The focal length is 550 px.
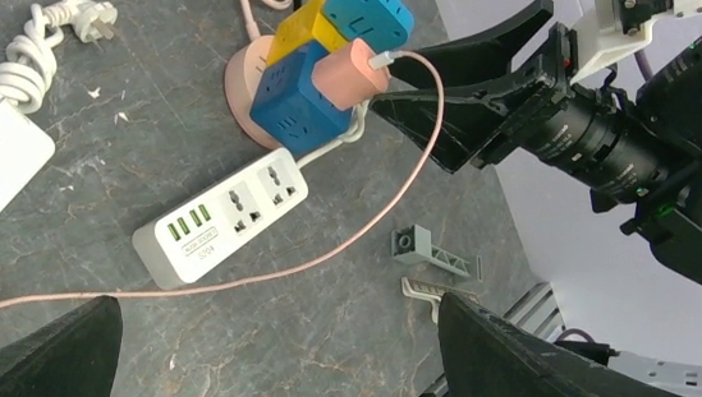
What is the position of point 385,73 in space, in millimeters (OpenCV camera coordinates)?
(24, -94, 429)

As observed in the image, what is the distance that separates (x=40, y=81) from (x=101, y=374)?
0.878 ft

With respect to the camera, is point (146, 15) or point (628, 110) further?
point (146, 15)

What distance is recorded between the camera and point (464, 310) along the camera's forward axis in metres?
0.128

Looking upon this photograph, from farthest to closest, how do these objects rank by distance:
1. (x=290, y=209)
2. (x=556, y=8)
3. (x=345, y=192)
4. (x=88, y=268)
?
1. (x=556, y=8)
2. (x=345, y=192)
3. (x=290, y=209)
4. (x=88, y=268)

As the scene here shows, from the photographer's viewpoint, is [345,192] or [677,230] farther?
[345,192]

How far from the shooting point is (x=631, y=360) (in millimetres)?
554

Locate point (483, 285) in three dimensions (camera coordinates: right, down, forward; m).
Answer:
(0.171, 0.115, 0.741)

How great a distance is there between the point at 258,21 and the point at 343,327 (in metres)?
0.304

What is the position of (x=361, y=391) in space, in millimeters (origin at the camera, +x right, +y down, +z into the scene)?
(9, 179, 507)

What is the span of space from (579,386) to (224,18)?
484 millimetres

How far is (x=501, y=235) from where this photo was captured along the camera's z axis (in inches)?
32.29

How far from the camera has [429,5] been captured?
0.839m

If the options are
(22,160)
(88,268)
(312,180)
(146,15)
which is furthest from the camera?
(312,180)

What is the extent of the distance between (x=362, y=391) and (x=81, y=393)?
0.427 metres

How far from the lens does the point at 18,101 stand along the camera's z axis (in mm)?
320

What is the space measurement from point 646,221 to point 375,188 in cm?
26.9

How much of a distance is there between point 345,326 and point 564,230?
0.472 meters

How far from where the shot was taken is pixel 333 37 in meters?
0.466

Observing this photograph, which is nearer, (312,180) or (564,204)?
(312,180)

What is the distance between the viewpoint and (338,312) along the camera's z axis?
1.680ft

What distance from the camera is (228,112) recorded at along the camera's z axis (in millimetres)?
475

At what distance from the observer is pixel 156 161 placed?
40.4cm
